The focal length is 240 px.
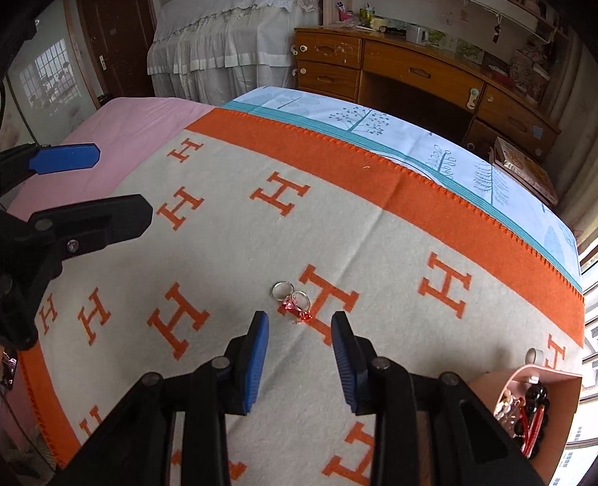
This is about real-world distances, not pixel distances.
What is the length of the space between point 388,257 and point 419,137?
0.222m

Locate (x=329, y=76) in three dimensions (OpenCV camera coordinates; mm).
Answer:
(138, -770, 893)

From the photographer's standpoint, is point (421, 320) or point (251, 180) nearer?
point (421, 320)

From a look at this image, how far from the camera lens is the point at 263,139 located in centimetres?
28.3

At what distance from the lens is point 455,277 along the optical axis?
0.170 meters

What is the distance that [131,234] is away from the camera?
0.078m

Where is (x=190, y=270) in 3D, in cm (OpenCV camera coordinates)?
(-9.2, 2.2, 18.5)

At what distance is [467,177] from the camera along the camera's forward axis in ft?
0.798

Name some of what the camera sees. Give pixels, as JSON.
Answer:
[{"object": "rings", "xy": [293, 299]}]

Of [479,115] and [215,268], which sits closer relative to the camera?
[215,268]

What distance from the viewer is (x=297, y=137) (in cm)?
28.2

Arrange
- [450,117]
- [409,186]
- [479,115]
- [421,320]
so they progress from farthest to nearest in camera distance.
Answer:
1. [450,117]
2. [479,115]
3. [409,186]
4. [421,320]

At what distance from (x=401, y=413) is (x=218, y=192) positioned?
23.8 cm

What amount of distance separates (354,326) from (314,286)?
0.042 m

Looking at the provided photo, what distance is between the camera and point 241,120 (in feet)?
1.049

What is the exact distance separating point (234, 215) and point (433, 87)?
92.2cm

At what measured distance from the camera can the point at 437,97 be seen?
2.238 ft

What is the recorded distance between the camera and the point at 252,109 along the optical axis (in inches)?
13.49
